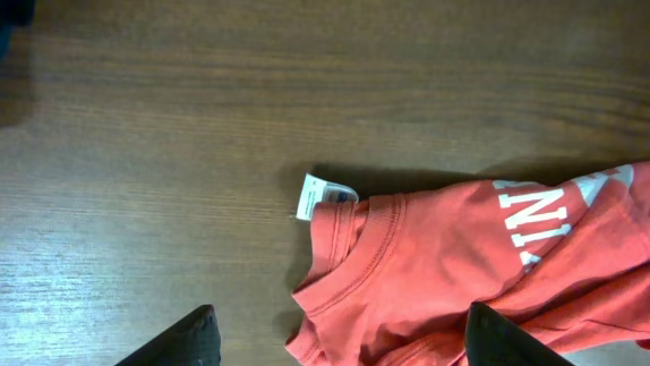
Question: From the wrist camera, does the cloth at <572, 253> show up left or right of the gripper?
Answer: For the cloth at <572, 253>, it's right.

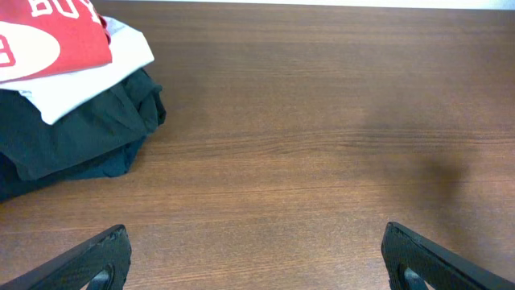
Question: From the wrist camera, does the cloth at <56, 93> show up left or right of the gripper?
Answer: For the cloth at <56, 93>, it's left.

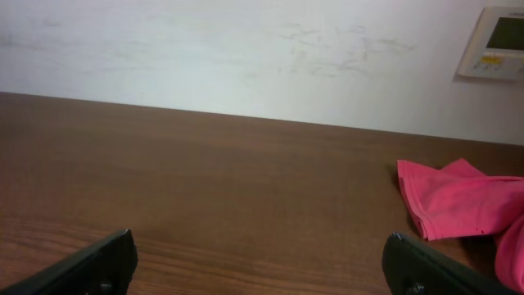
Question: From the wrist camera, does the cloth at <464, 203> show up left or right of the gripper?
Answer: For the cloth at <464, 203>, it's right.

